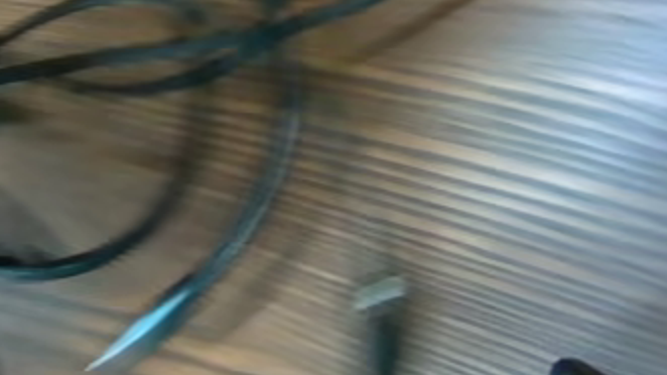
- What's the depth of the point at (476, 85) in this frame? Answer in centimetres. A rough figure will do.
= 17
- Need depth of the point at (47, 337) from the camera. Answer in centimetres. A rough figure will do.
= 27
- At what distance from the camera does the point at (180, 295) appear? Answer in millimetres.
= 226
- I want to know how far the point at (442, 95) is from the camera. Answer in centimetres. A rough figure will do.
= 18
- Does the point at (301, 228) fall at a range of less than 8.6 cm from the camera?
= no
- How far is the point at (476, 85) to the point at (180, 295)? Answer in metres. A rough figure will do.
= 0.12
